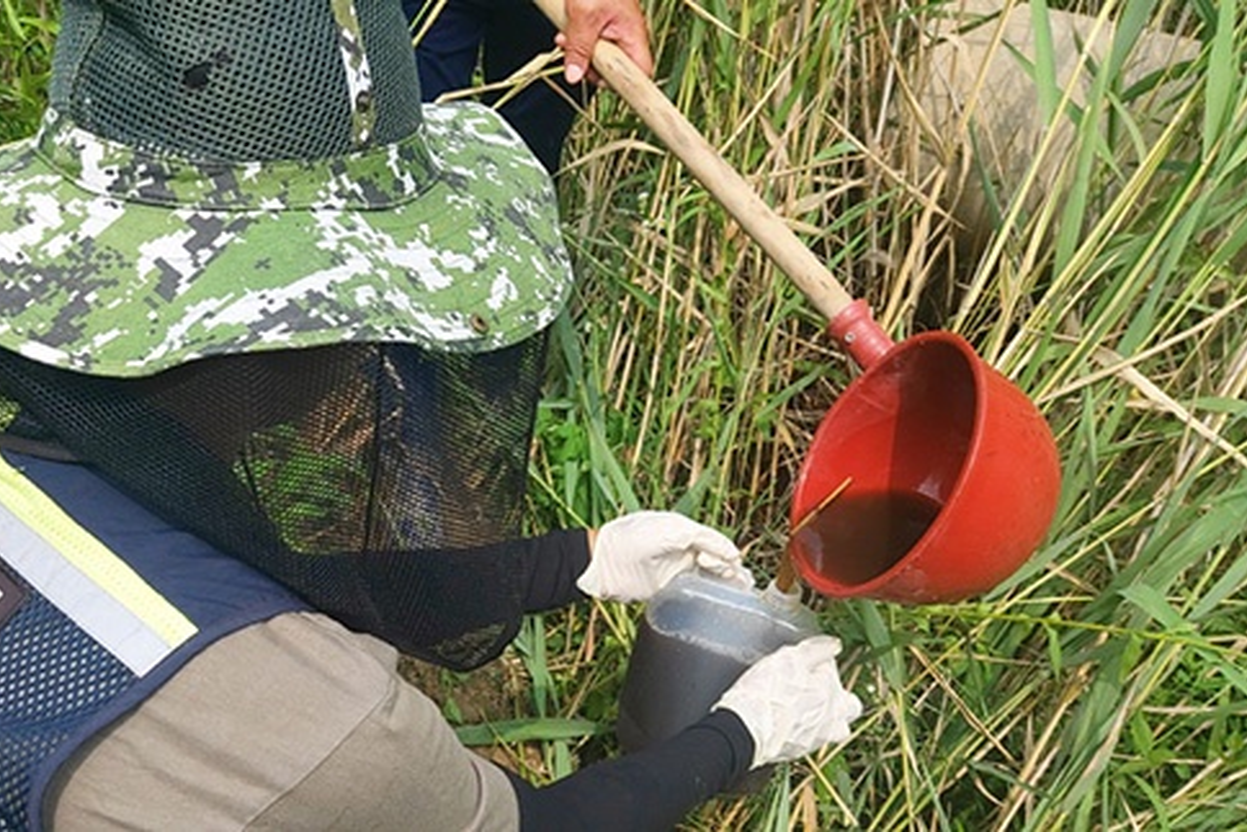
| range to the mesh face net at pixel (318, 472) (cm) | 122.4 |
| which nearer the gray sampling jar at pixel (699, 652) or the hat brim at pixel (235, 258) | hat brim |
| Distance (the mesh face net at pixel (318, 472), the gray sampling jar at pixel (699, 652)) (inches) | 17.6 |
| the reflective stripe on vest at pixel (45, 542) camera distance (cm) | 126.8 |
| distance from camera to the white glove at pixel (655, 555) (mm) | 1613 |
